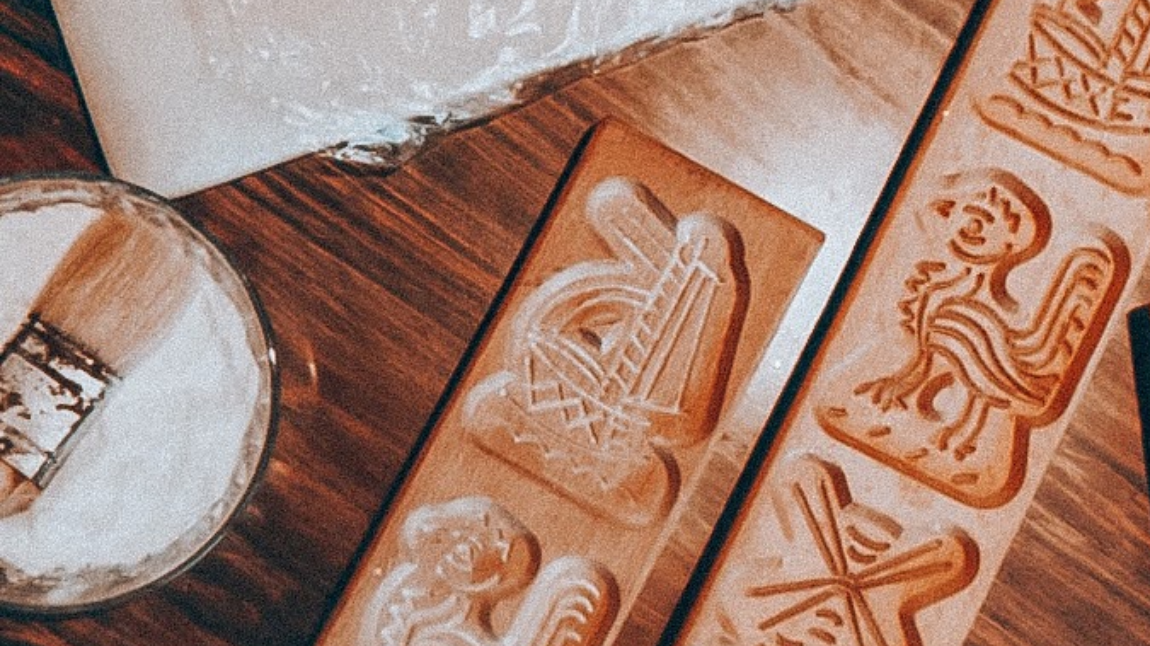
Where along the depth axis is pixel column 184, row 391, counting from the camera, in centimetres?
Answer: 34.6
Tell me the distance between the camera and the carved rooster figure near column 977, row 348. Use centimetres.
Answer: 36.1
Give the depth of the carved ship carving near column 1130, row 34 relative to the camera. Use centimetres.
Answer: 36.1
Camera-to-pixel column 79, row 169 range, in centimetres?
Answer: 35.2
Is pixel column 164, row 72 in excess of 21 centimeters from the lens? Yes or no?
Answer: Yes
Could you estimate how far pixel column 167, row 184 is from the camera, in centimetres?
Answer: 35.0
